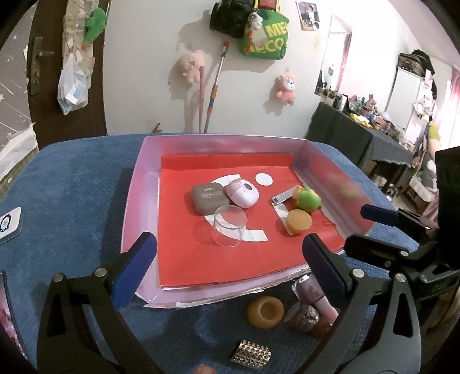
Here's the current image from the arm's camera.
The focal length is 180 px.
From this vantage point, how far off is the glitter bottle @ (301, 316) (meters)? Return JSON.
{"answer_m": 0.120}
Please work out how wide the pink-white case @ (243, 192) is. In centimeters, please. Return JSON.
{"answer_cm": 4.5}
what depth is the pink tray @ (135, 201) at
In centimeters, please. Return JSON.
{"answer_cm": 16.8}
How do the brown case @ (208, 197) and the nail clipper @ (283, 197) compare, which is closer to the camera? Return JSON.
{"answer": "brown case"}
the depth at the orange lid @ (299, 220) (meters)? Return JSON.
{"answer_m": 0.225}
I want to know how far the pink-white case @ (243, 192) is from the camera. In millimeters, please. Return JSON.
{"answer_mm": 240}
